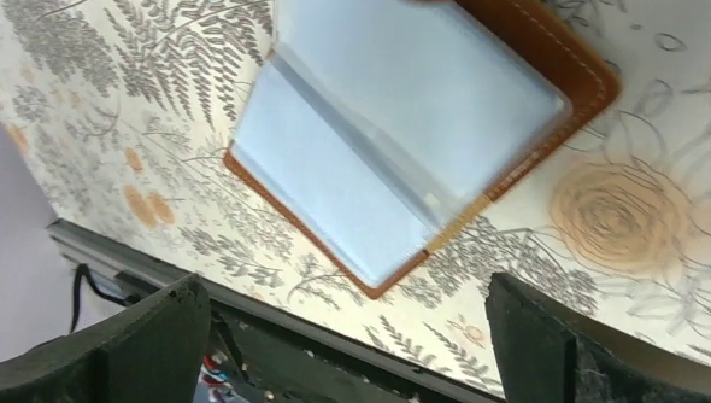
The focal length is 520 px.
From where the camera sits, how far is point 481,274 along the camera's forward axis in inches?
8.10

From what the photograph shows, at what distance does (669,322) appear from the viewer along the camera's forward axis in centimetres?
16.3

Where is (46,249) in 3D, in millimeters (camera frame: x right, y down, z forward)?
(-414, 64, 688)

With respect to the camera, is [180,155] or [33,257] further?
[33,257]

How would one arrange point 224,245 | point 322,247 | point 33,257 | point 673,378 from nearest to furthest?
point 673,378 → point 322,247 → point 224,245 → point 33,257

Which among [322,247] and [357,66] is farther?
[322,247]

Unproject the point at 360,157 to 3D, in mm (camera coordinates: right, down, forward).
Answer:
(2, -17, 203)

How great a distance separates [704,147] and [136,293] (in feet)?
1.66

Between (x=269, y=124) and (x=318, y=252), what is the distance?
8.1 cm

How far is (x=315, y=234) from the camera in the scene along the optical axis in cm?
24.8

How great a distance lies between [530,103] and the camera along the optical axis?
149 millimetres

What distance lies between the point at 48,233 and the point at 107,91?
440 millimetres

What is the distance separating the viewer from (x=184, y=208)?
357 millimetres

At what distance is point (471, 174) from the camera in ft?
0.58

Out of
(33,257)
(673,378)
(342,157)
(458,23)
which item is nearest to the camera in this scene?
(673,378)

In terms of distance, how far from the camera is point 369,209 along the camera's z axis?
0.704 ft

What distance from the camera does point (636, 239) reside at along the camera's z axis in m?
0.16

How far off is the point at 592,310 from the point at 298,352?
228 millimetres

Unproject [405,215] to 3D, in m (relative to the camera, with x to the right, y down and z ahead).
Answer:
(0.019, 0.006, 0.204)

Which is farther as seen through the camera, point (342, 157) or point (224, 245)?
point (224, 245)

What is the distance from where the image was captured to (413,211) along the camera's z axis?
0.661 ft

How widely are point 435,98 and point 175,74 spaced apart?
16.3cm

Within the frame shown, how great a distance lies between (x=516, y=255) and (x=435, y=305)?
0.06 m
